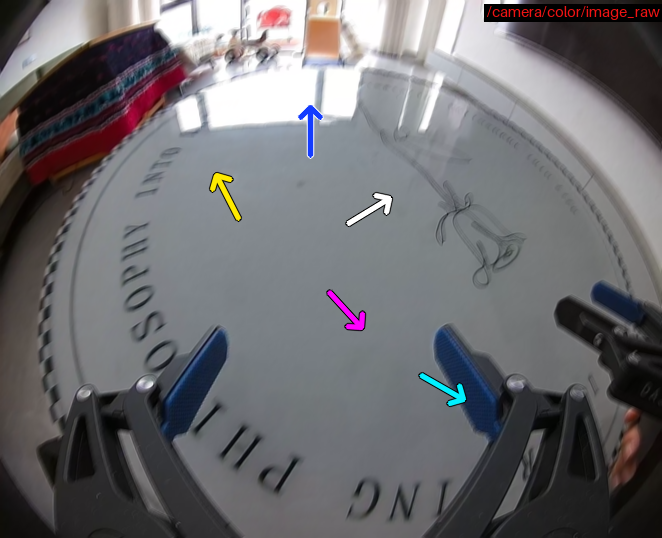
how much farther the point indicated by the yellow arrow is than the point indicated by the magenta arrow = 0.059 m
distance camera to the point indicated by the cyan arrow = 0.078 m
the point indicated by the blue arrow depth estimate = 0.286 m
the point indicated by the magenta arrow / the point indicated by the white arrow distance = 0.112 m
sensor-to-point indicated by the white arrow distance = 0.199 m
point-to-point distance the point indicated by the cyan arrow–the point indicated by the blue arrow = 0.339 m
